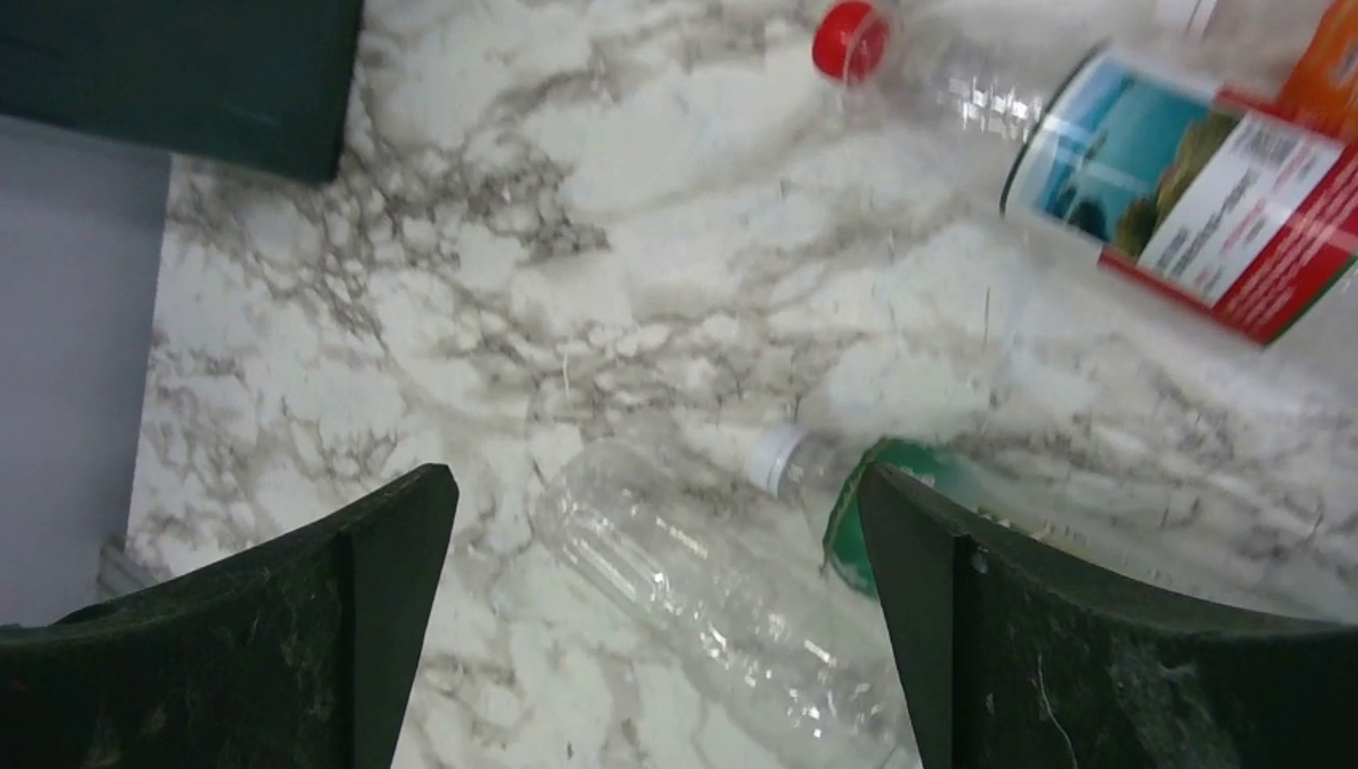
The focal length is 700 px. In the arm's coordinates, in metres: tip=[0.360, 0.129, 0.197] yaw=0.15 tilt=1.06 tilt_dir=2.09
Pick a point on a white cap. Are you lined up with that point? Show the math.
White cap: at (785, 436)
Where the gripper would land if lowered straight down: (887, 456)
Error right in the picture ≈ -0.047 m
Error up in the picture ≈ 0.009 m
Picture right, in the arm's axes = (cos(yaw), sin(yaw)) = (cos(0.15), sin(0.15)) = (0.989, 0.149)
Picture up, in the arm's axes = (-sin(yaw), cos(yaw)) = (-0.149, 0.989)
Move = error right · picture right + error up · picture up = -0.047 · (0.989, 0.149) + 0.009 · (-0.149, 0.989) = (-0.048, 0.002) m
Target = tip + move = (0.360, 0.129) + (-0.048, 0.002) = (0.312, 0.131) m
Length of the move = √((-0.048)² + 0.002²) = 0.048 m
Lined up (within 0.02 m)? 0.048 ≥ 0.02, so no
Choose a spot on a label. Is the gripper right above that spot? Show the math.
Label: at (1205, 193)
Where the gripper would land if lowered straight down: (887, 456)
Error right in the picture ≈ 0.111 m
Error up in the picture ≈ 0.077 m
Picture right, in the arm's axes = (cos(yaw), sin(yaw)) = (cos(0.15), sin(0.15)) = (0.989, 0.149)
Picture up, in the arm's axes = (-sin(yaw), cos(yaw)) = (-0.149, 0.989)
Move = error right · picture right + error up · picture up = 0.111 · (0.989, 0.149) + 0.077 · (-0.149, 0.989) = (0.098, 0.093) m
Target = tip + move = (0.360, 0.129) + (0.098, 0.093) = (0.458, 0.222) m
Length of the move = √(0.098² + 0.093²) = 0.135 m
Lined up (within 0.02 m)? 0.135 ≥ 0.02, so no
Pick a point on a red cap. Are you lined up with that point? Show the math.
Red cap: at (836, 60)
Where the gripper would land if lowered straight down: (887, 456)
Error right in the picture ≈ -0.002 m
Error up in the picture ≈ 0.157 m
Picture right, in the arm's axes = (cos(yaw), sin(yaw)) = (cos(0.15), sin(0.15)) = (0.989, 0.149)
Picture up, in the arm's axes = (-sin(yaw), cos(yaw)) = (-0.149, 0.989)
Move = error right · picture right + error up · picture up = -0.002 · (0.989, 0.149) + 0.157 · (-0.149, 0.989) = (-0.025, 0.155) m
Target = tip + move = (0.360, 0.129) + (-0.025, 0.155) = (0.335, 0.284) m
Length of the move = √((-0.025)² + 0.155²) = 0.157 m
Lined up (within 0.02 m)? 0.157 ≥ 0.02, so no
